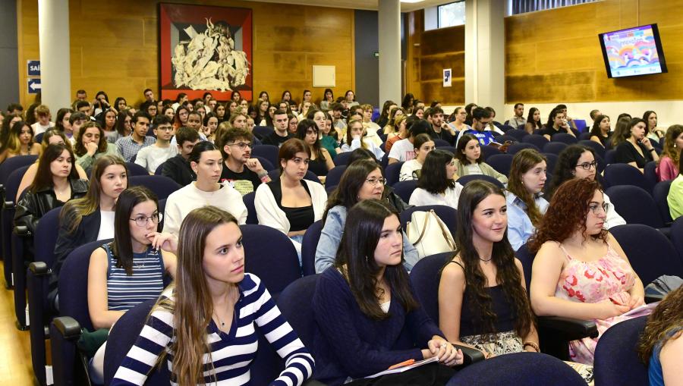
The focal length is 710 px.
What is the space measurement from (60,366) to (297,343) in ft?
3.34

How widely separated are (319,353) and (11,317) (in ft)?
10.5

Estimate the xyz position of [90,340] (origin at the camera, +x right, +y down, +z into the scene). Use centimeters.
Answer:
(-95, 56, 269)

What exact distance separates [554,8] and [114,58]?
32.2 feet

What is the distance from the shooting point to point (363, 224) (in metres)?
2.59

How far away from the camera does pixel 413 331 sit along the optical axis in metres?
2.69

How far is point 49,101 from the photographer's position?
1198 centimetres

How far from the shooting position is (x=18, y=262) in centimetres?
448

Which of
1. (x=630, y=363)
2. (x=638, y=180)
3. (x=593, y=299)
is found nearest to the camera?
(x=630, y=363)

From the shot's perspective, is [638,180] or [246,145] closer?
[246,145]

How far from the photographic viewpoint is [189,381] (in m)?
2.09

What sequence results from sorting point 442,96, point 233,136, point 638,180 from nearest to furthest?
point 233,136, point 638,180, point 442,96

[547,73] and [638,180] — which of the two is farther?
[547,73]

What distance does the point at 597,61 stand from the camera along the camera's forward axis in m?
14.8

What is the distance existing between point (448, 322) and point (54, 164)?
2913mm

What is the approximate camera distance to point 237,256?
2.19 metres

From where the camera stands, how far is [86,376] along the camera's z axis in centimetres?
269

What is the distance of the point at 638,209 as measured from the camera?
5301 millimetres

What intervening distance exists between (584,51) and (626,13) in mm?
1241

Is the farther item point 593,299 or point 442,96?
point 442,96

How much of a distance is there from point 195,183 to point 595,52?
40.6ft

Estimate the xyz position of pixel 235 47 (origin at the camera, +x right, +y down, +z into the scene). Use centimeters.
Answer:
(-256, -353, 1723)

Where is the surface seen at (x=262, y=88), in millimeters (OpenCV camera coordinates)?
(-1968, -2624, 17844)
